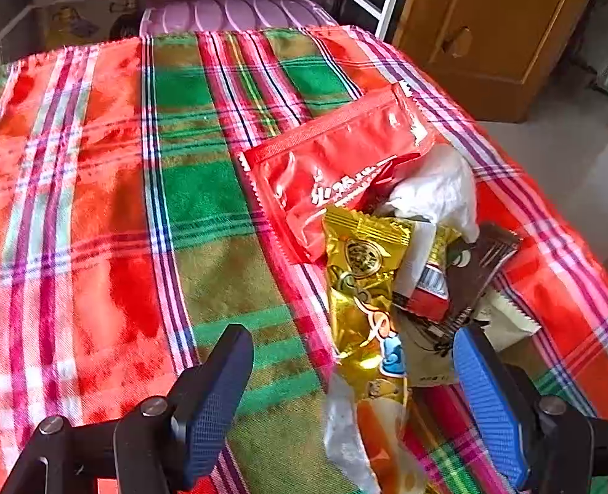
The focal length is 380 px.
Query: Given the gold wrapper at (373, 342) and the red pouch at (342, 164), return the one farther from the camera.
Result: Probably the red pouch.
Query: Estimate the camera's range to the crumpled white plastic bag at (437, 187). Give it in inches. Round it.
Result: About 7 in from the camera.
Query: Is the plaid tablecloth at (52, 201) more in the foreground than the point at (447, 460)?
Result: nope
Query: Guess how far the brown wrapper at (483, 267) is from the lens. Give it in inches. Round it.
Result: It's about 7 in away.
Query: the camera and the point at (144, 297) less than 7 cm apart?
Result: nope
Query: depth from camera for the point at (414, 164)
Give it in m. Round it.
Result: Maybe 0.17 m.
